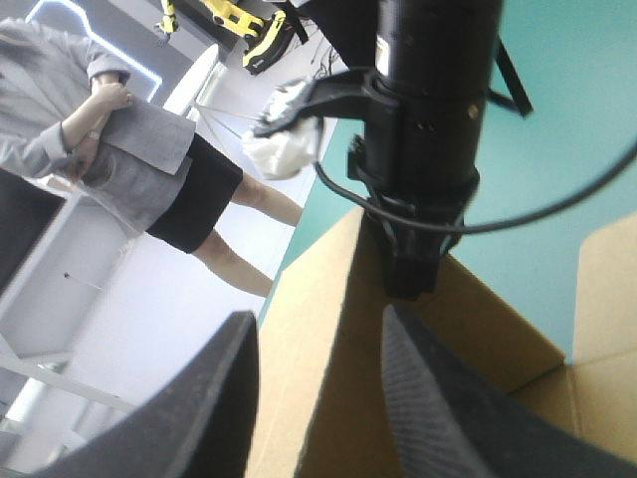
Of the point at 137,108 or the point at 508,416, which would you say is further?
the point at 137,108

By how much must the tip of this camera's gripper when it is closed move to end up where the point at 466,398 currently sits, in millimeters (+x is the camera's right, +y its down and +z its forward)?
(22, -3, -43)

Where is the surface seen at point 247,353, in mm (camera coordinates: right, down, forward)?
(-14, 28, 101)

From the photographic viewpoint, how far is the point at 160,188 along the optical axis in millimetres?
1549

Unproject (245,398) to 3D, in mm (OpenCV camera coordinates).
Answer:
(-14, 38, 101)

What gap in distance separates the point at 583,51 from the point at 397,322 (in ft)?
1.542

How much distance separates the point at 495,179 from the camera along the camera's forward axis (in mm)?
474

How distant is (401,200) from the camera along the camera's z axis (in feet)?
0.788

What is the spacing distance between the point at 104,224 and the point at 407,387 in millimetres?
5637

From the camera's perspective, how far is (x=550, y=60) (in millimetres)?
499

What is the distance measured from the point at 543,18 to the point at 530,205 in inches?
9.62

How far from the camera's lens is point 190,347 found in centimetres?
284.3

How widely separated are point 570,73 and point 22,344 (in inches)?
202.99

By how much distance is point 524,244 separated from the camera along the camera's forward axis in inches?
16.09

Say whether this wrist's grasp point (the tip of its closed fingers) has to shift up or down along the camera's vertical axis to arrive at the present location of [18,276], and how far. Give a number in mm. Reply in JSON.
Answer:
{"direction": "down", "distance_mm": 542}

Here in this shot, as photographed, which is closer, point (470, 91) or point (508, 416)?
point (508, 416)

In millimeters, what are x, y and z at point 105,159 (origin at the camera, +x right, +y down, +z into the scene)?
(-627, -164, 1483)

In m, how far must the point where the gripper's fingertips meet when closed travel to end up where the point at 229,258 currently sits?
1.763

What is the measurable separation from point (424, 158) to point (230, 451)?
0.551 feet

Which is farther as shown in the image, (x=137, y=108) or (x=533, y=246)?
(x=137, y=108)

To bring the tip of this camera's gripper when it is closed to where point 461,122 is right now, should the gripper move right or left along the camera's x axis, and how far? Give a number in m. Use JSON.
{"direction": "right", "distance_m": 0.063}

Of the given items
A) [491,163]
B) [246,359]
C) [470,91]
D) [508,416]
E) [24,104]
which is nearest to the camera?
[508,416]

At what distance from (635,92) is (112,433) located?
460 mm

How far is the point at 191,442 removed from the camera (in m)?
0.067

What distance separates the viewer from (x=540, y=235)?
0.401m

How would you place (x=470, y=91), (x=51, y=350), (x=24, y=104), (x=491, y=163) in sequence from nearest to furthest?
(x=470, y=91)
(x=491, y=163)
(x=24, y=104)
(x=51, y=350)

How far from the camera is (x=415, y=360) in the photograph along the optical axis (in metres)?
0.089
